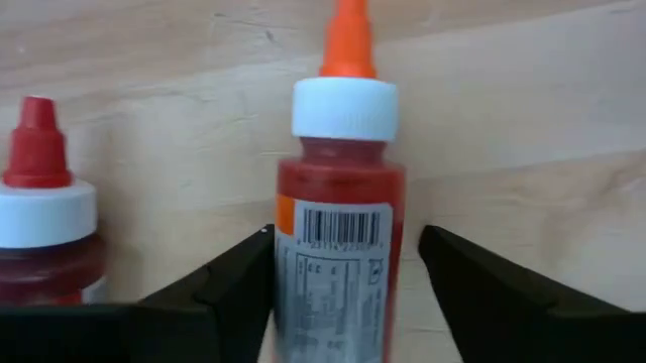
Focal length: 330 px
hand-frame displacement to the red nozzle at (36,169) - left: 9.1 cm, then up: 2.7 cm, then back: 1.0 cm
